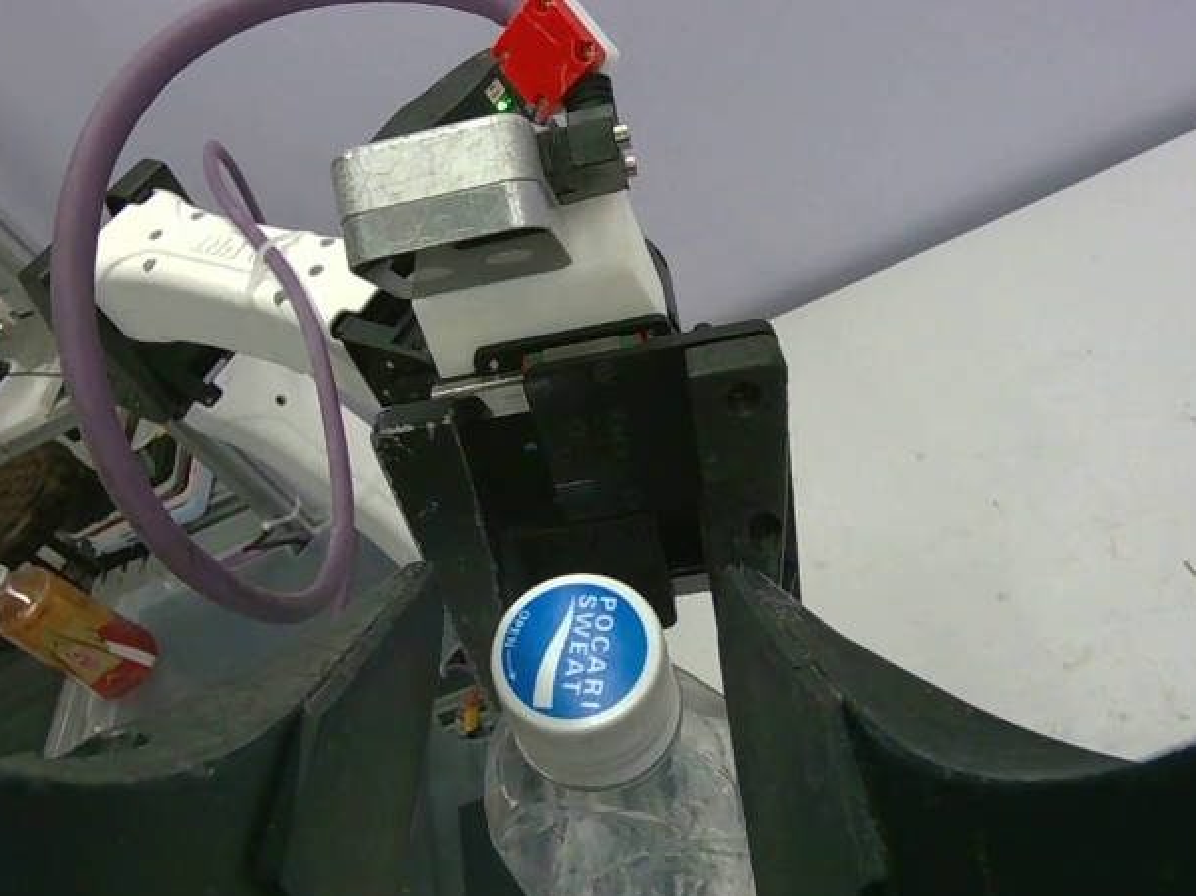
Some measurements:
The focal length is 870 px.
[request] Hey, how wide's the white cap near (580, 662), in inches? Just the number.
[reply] 1.1
